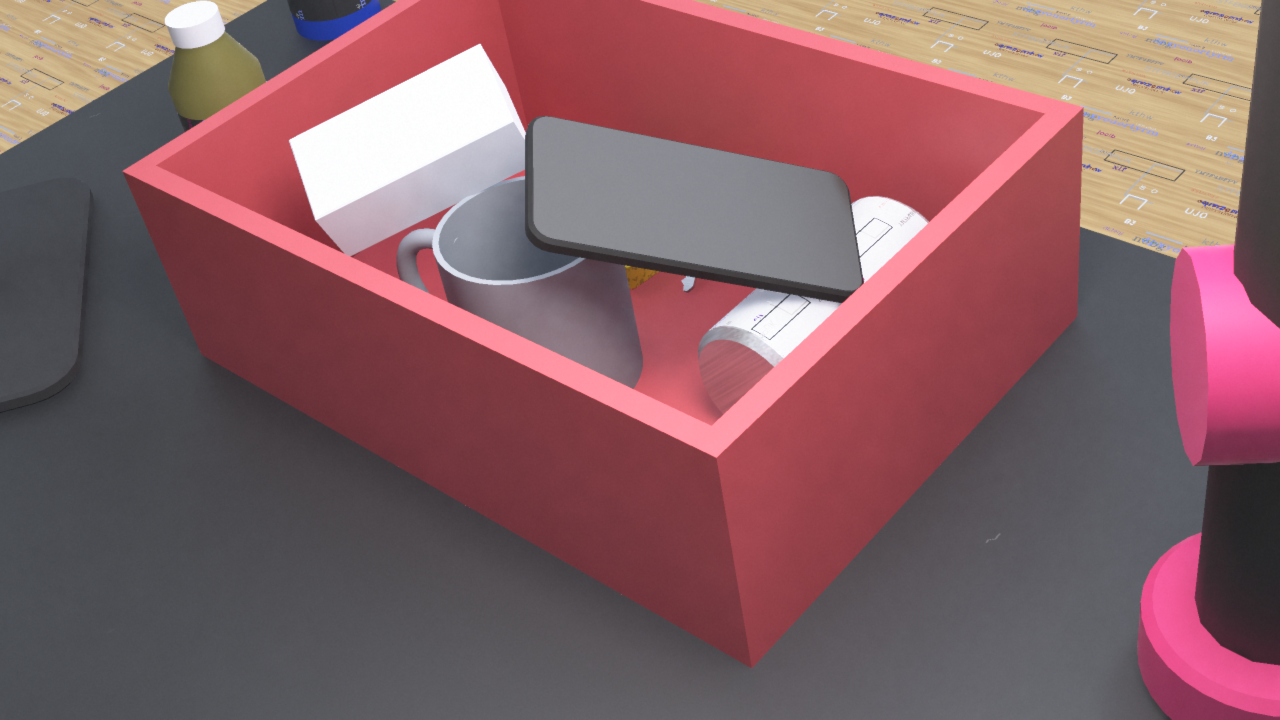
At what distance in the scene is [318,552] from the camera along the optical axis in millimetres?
739

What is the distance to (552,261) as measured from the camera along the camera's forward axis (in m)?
0.812

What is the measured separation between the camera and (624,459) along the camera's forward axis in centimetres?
62.0

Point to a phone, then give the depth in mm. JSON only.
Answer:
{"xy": [689, 210], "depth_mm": 709}

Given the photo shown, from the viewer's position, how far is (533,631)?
26.88 inches

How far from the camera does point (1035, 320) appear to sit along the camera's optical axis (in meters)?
0.746

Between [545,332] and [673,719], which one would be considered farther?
[545,332]

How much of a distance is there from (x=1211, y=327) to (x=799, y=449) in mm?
180

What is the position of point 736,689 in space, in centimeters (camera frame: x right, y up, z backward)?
(3.9, -13.3, -64.3)

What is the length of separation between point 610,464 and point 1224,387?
24.1 centimetres

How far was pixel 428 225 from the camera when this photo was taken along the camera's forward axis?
3.032ft

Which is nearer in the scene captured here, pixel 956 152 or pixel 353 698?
pixel 353 698

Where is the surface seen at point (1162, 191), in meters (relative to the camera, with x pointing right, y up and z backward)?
(0.641, 0.207, -1.961)

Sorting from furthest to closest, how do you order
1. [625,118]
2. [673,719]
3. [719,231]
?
[625,118]
[719,231]
[673,719]

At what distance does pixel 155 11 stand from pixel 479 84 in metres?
2.215

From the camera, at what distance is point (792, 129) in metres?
0.824

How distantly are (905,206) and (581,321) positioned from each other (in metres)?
0.164

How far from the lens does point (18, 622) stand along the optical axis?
73.4 centimetres
